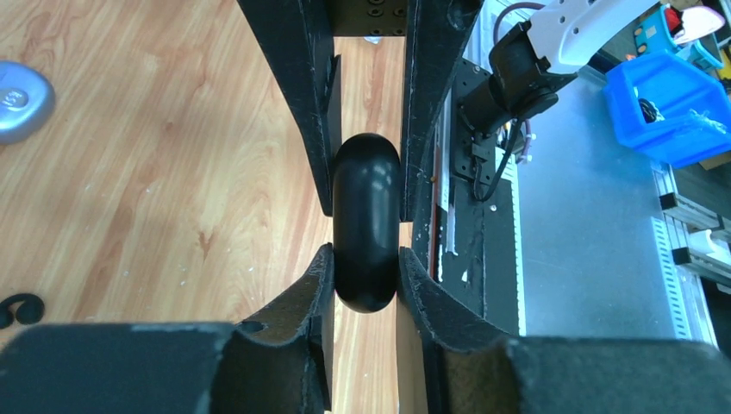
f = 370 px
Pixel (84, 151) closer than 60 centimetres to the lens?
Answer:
Yes.
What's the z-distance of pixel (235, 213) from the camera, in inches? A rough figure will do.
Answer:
Pixel (235, 213) sits 13 inches from the camera.
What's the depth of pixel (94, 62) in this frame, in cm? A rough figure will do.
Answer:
The distance between the lens and pixel (94, 62) is 32 centimetres.
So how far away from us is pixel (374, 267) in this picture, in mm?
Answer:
From where the picture was taken, pixel (374, 267) is about 125 millimetres away.
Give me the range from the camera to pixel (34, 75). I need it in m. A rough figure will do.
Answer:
The depth of pixel (34, 75) is 0.27 metres.
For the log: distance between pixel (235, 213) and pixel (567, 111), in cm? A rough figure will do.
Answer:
Between pixel (235, 213) and pixel (567, 111), the distance is 60 centimetres.
